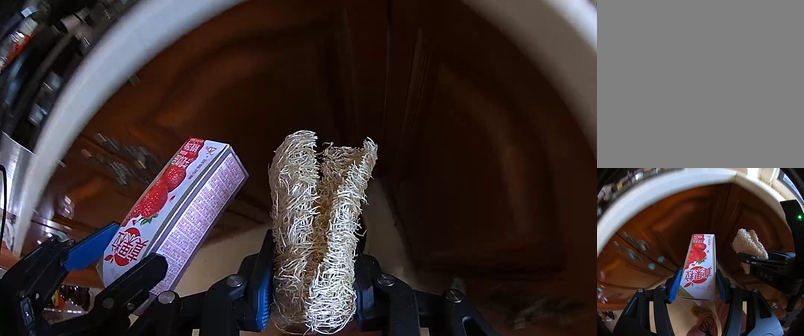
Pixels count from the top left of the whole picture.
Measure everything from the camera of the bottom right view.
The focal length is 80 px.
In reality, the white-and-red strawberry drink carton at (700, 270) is 48 mm wide.
